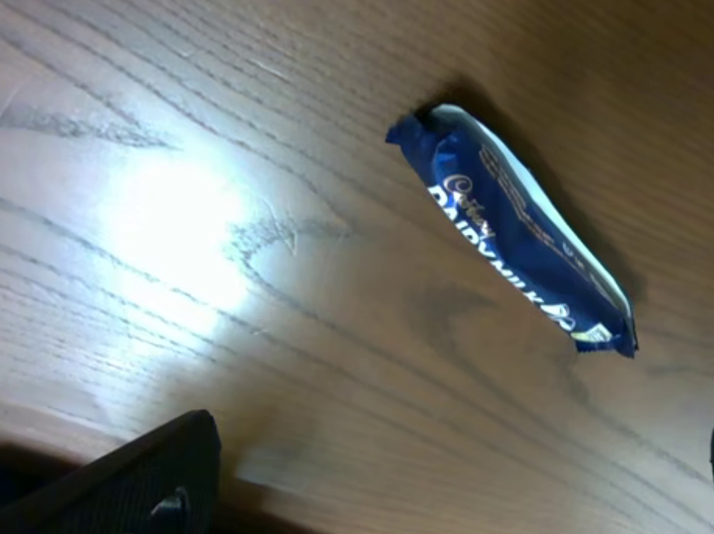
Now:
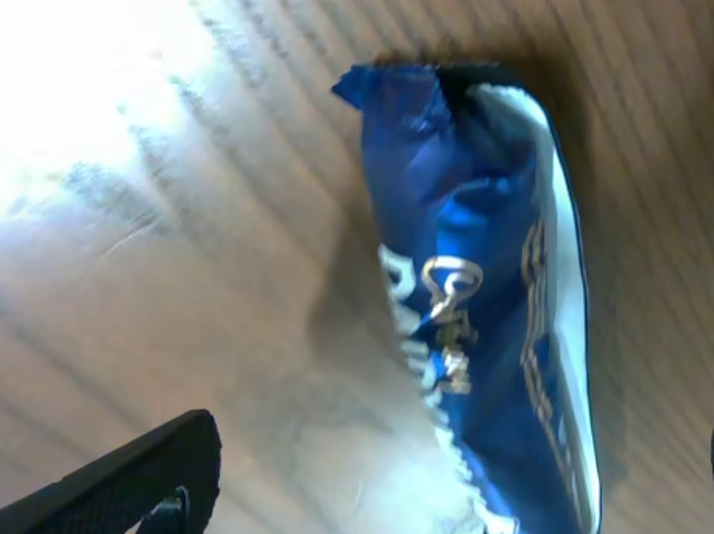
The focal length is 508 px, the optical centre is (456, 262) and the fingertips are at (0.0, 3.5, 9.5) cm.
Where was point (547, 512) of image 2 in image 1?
[578, 294]
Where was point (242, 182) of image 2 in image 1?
[369, 199]
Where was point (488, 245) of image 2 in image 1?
[462, 164]
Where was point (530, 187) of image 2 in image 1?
[467, 135]
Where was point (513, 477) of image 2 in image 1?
[548, 279]
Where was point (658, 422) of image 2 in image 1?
[638, 234]
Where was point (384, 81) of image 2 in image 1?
[399, 127]
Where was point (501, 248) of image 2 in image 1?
[470, 164]
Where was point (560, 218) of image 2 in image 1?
[496, 144]
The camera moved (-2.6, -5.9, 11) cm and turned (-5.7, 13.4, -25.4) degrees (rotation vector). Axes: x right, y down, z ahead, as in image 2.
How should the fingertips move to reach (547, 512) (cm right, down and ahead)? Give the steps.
Match in image 1: (578, 294)
Lens distortion: small
Without the rotation = (578, 294) rotated by (5.7, -13.4, 25.4) degrees = (447, 267)
Parallax in y = 267 - 512 = -245 px
Pixels from centre = 267 - 262 = 5 px
Depth = (focal length * move down - pixels from centre * move ahead) / parallax = (508 * (-5.9) - 5 * 11) / (-245) = (-2997.2 - 55) / (-245) = -3052.2 / (-245) = 12.5 cm
Right of the camera = (x - centre x) * depth / focal length = (547 - 456) * 12.5 / 508 = 2.2 cm
Down from the camera = (y - centre y) * depth / focal length = (512 - 262) * 12.5 / 508 = 6.2 cm
From the fingertips = (right, down, depth) - fingertips = (2.2, 6.2, 12.5) - (0.0, 3.5, 9.5) = (2.2, 2.7, 3.0) cm
Is that point where the fingertips would close? no
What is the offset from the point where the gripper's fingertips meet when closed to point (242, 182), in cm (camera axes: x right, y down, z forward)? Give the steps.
Match in image 1: (369, 199)
Lens distortion: small
Without the rotation = (369, 199) rotated by (5.7, -13.4, 25.4) degrees = (291, 81)
Parallax in y = 81 - 182 = -101 px
Pixels from centre = 81 - 262 = -181 px
Depth = (focal length * move down - pixels from centre * move ahead) / parallax = (508 * (-5.9) - (-181) * 11) / (-101) = (-2997.2 - (-1991)) / (-101) = -1006.2 / (-101) = 10.0 cm
Right of the camera = (x - centre x) * depth / focal length = (242 - 456) * 10.0 / 508 = -4.2 cm
Down from the camera = (y - centre y) * depth / focal length = (182 - 262) * 10.0 / 508 = -1.6 cm
From the fingertips = (right, down, depth) - fingertips = (-4.2, -1.6, 10.0) - (0.0, 3.5, 9.5) = (-4.2, -5.1, 0.5) cm
Is that point where the fingertips would close? no
